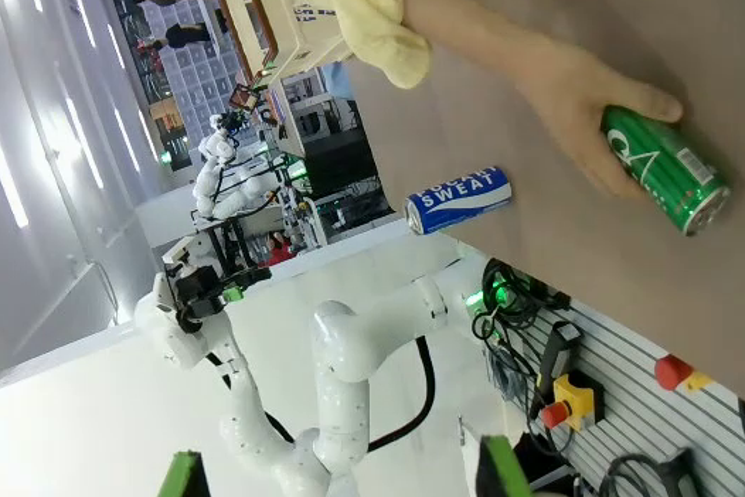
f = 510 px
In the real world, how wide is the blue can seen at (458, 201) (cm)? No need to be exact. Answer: Measured across, the blue can seen at (458, 201) comes to 5 centimetres.
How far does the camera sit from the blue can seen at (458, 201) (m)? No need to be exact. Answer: The distance from the camera to the blue can seen at (458, 201) is 0.60 metres.
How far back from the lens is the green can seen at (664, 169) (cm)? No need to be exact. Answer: Looking through the camera, the green can seen at (664, 169) is about 29 centimetres away.
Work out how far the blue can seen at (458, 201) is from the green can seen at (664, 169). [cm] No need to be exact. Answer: The straight-line distance between the blue can seen at (458, 201) and the green can seen at (664, 169) is 32 centimetres.
